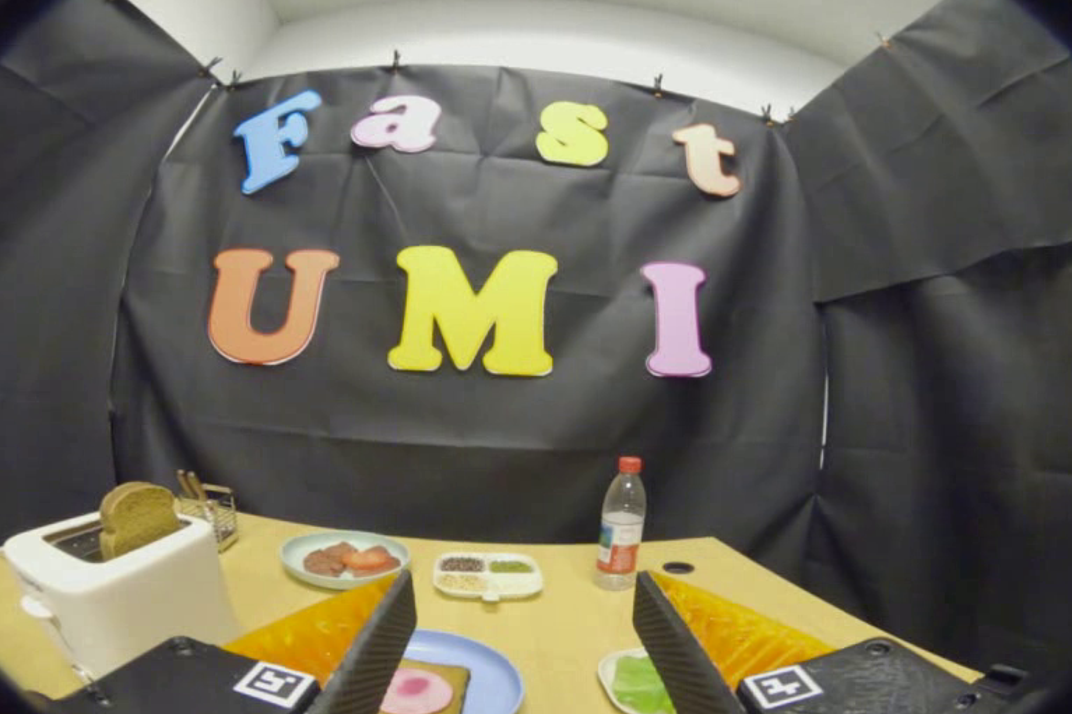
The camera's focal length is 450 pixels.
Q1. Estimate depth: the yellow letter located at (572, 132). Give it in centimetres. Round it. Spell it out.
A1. One hundred centimetres

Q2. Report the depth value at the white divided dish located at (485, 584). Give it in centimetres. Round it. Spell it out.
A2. Fifty-nine centimetres

